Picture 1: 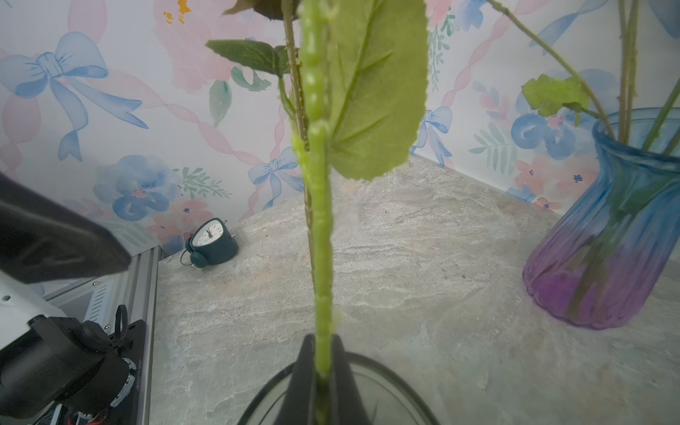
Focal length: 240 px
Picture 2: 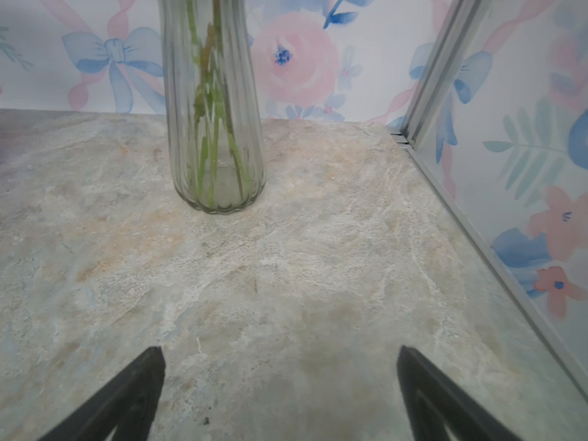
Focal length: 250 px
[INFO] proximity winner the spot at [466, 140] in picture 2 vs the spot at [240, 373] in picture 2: the spot at [240, 373] in picture 2
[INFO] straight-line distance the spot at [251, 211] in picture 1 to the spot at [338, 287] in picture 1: 36.7cm
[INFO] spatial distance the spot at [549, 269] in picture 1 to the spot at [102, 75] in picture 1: 73.3cm
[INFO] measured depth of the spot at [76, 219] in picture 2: 24.1cm
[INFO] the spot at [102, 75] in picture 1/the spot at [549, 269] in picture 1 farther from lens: the spot at [102, 75] in picture 1
